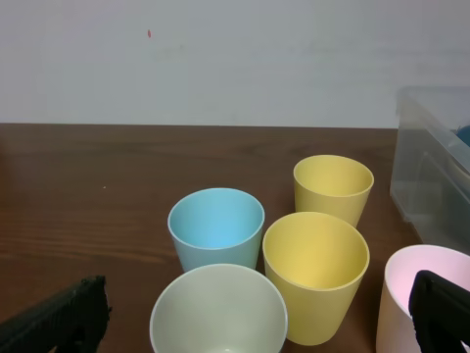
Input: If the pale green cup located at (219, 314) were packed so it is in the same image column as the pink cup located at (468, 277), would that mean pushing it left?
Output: No.
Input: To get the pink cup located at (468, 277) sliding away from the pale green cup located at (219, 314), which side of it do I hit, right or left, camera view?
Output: Left.
